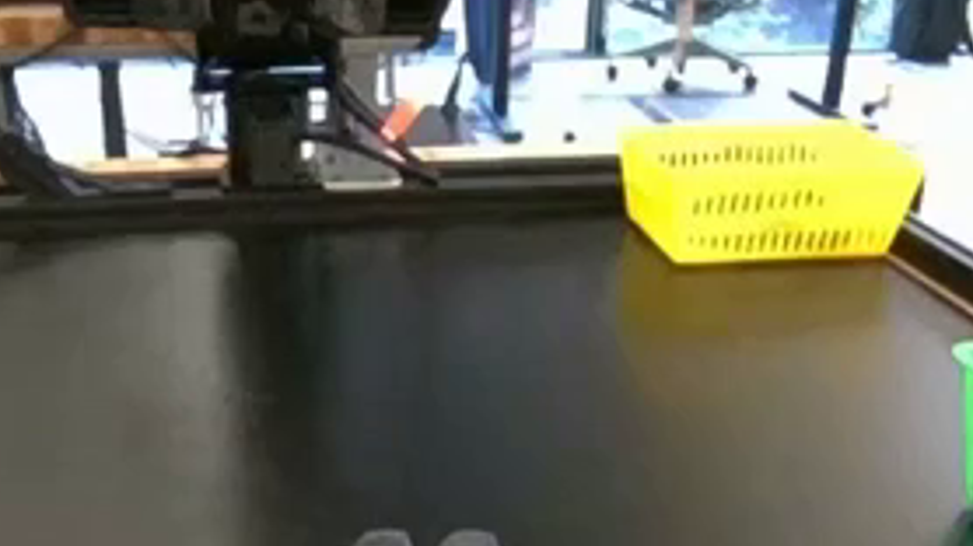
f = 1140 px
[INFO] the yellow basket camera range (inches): 25.8
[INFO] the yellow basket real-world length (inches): 6.7
